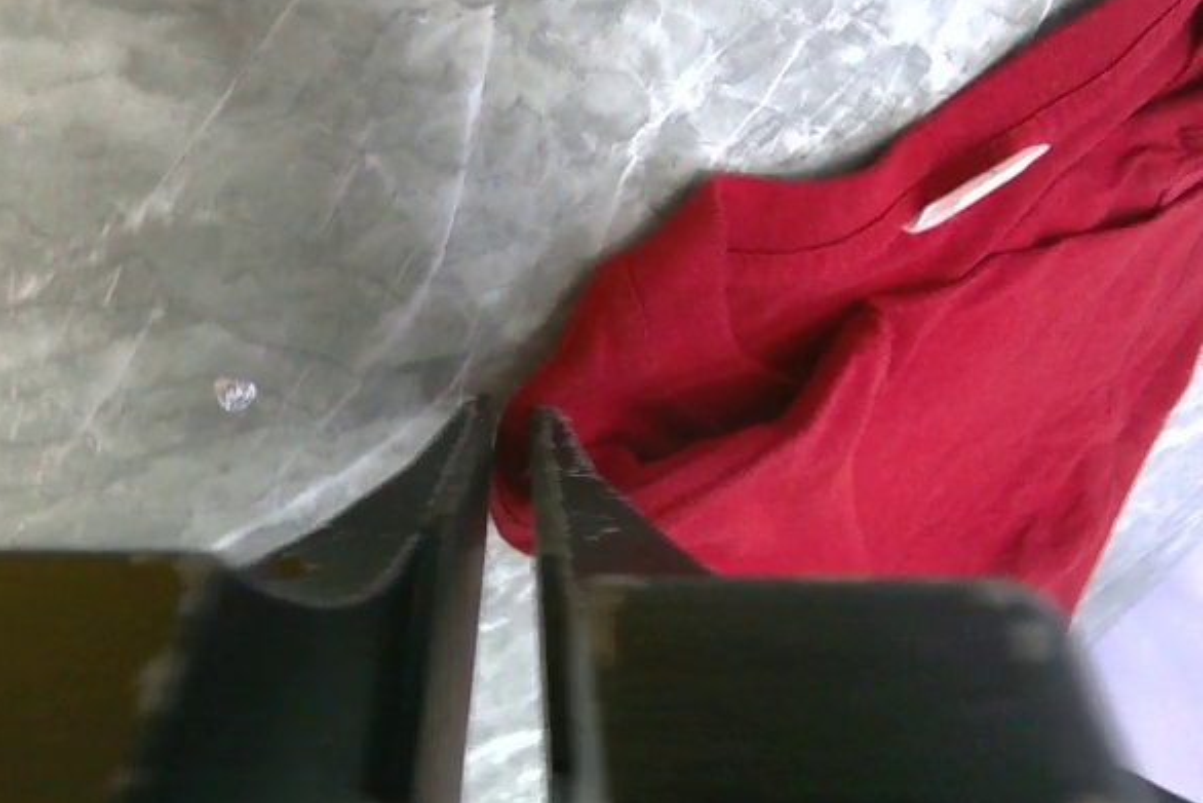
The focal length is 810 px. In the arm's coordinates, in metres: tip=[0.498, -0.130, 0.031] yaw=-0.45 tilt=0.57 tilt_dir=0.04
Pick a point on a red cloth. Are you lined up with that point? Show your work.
Red cloth: pixel (822, 391)
Where the gripper would land: (480, 380)
Error right in the picture ≈ 0.077 m
Error up in the picture ≈ -0.018 m
Picture right, in the arm's axes = (cos(yaw), sin(yaw)) = (cos(-0.45), sin(-0.45)) = (0.900, -0.435)
Picture up, in the arm's axes = (-sin(yaw), cos(yaw)) = (0.435, 0.900)
Move = error right · picture right + error up · picture up = 0.077 · (0.900, -0.435) + (-0.018) · (0.435, 0.900) = (0.061, -0.050) m
Target = tip + move = (0.498, -0.130) + (0.061, -0.050) = (0.559, -0.180) m
Distance to move = √(0.061² + (-0.050)²) = 0.079 m
Lined up (within 0.02 m)? 0.079 ≥ 0.02, so no
